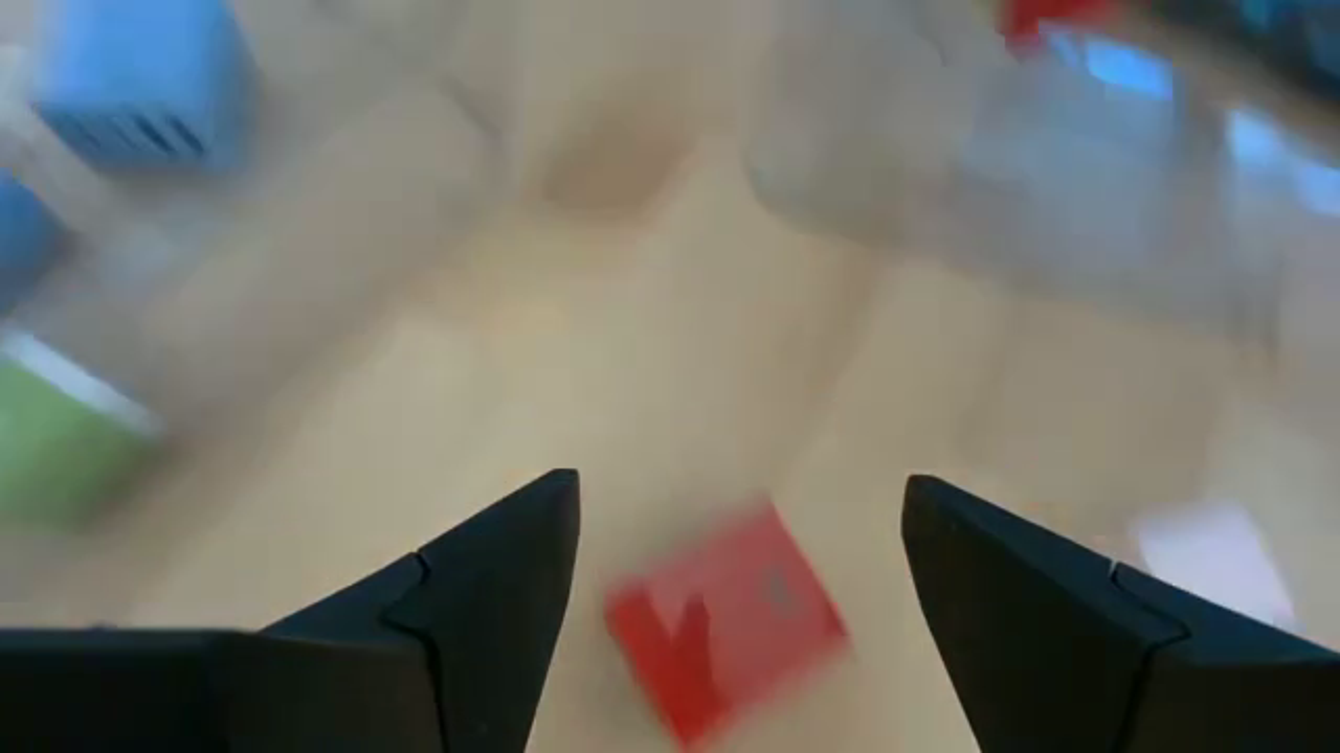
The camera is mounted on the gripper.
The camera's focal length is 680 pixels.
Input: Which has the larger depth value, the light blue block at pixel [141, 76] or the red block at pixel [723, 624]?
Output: light blue block
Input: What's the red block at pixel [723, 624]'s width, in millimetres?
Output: 55
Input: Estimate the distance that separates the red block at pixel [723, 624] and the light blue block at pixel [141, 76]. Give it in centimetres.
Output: 25.3
